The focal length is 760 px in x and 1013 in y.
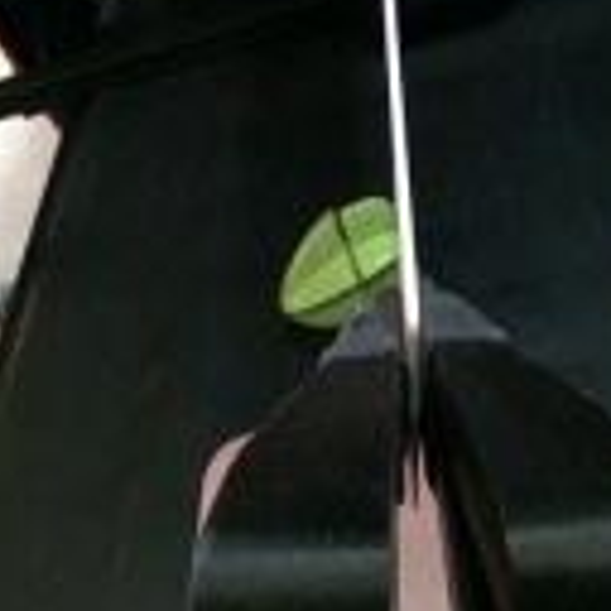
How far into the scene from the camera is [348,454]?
3.49 inches

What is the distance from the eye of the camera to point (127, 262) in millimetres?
522

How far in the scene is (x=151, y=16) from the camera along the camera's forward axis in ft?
2.23

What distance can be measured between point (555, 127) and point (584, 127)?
18mm

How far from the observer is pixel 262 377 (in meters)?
0.43

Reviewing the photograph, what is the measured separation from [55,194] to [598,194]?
1.306ft

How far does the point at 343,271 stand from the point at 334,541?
0.33 m

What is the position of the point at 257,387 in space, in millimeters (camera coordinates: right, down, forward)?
(-26, 34, 430)

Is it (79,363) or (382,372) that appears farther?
(79,363)

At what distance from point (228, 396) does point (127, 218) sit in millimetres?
168

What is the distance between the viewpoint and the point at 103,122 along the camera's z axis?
0.63 m

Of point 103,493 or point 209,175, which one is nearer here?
point 103,493

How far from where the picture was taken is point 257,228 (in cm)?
50.4

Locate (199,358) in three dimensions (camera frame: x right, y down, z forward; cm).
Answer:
(-6.1, 2.3, 45.4)

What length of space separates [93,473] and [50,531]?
1.19 inches

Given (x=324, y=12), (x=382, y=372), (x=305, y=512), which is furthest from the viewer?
(x=324, y=12)

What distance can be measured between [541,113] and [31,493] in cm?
35.5

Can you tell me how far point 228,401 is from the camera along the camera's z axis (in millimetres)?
430

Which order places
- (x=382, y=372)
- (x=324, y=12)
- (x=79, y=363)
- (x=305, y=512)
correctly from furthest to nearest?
(x=324, y=12), (x=79, y=363), (x=382, y=372), (x=305, y=512)

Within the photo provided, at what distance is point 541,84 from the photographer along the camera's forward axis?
1.642 ft

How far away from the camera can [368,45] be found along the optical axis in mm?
586

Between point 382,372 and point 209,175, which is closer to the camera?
point 382,372

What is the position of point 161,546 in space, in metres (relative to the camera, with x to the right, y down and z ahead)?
(-0.071, 0.089, 0.391)
